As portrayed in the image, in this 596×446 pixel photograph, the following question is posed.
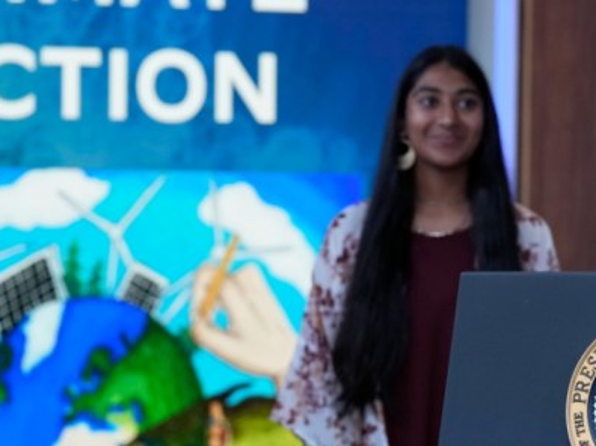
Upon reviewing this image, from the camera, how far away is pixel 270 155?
9967 millimetres

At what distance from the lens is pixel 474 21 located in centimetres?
1026

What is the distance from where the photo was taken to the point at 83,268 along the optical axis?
32.1 feet

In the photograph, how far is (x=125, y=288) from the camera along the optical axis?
9.82m

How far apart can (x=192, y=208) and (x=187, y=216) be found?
25 mm

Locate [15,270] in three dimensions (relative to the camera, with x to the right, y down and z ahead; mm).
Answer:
(-748, 126, 9735)

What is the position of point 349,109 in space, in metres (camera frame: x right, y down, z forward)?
(0.14, -0.31, 10.01)

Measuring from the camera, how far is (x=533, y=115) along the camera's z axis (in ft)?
34.0

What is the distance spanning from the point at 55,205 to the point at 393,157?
2.44 metres

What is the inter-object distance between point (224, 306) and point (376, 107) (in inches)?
27.3

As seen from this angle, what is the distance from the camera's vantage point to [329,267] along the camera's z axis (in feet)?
24.5

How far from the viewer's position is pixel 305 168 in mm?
9980

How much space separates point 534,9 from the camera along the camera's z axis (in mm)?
10365

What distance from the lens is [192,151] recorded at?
9.93 metres

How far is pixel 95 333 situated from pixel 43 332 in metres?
0.14

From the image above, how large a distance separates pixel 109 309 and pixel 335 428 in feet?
8.67

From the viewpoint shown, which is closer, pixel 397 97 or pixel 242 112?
pixel 397 97

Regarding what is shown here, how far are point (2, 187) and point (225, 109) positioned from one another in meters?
0.67

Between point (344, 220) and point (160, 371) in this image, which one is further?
point (160, 371)

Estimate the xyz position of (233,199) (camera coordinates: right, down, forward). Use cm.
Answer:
(-18, -6, 994)

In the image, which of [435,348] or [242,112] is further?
[242,112]
